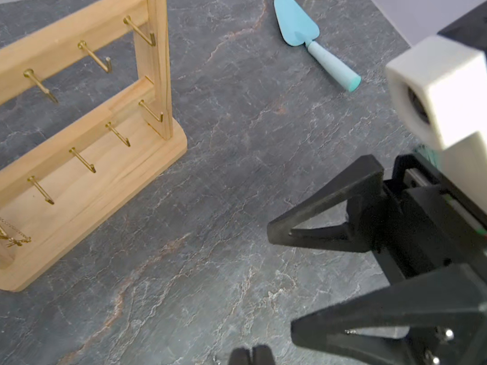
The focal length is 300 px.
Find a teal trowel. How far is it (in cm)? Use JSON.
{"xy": [298, 26], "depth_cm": 50.9}
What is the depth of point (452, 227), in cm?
13.2
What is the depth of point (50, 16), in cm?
43.8
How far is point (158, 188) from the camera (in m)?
0.37
